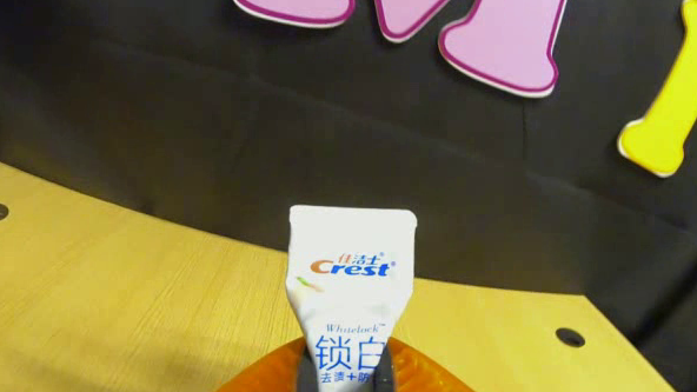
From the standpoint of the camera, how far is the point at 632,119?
390mm

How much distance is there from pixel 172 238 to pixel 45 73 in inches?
11.98

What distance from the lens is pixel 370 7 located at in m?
0.332

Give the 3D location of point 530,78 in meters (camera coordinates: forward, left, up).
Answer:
(0.370, -0.205, 0.148)

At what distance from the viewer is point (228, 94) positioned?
0.379 meters

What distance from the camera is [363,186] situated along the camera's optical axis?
44.4cm

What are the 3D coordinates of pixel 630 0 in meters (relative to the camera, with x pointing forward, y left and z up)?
(0.299, -0.342, 0.263)

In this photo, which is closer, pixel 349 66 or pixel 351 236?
pixel 351 236

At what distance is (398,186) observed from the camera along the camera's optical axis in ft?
1.460

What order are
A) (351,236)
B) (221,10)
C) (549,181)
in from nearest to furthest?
(351,236) < (221,10) < (549,181)

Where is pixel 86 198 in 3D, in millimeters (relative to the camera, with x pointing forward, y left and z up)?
(455, 382, -9)

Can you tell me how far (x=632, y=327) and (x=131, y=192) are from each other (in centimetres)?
98.9

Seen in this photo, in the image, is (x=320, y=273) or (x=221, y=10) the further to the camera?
(x=221, y=10)

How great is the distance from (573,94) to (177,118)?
1.536 feet

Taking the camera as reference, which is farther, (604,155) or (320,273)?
(604,155)

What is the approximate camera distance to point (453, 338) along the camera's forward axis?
414 mm

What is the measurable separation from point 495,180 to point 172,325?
410mm

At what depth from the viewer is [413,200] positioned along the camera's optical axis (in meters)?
0.458

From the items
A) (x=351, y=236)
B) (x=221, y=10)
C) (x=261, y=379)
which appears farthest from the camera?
(x=221, y=10)

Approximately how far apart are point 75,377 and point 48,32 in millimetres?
429

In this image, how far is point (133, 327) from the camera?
29.1cm

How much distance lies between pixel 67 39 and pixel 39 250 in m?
0.283

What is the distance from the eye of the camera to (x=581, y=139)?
40.8 centimetres
